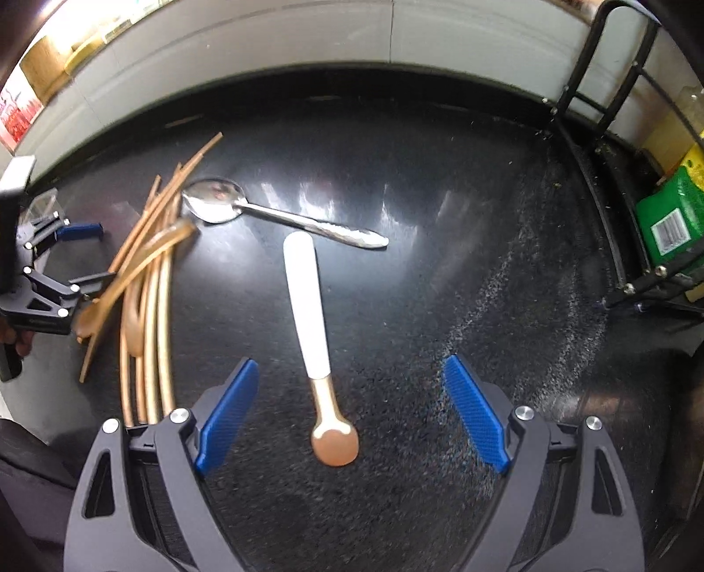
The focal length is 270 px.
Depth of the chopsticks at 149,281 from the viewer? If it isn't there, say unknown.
Around 16.7 centimeters

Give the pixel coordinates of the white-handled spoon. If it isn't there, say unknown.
307,308

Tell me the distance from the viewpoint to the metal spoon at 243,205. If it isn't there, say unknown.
Around 19.1 centimeters

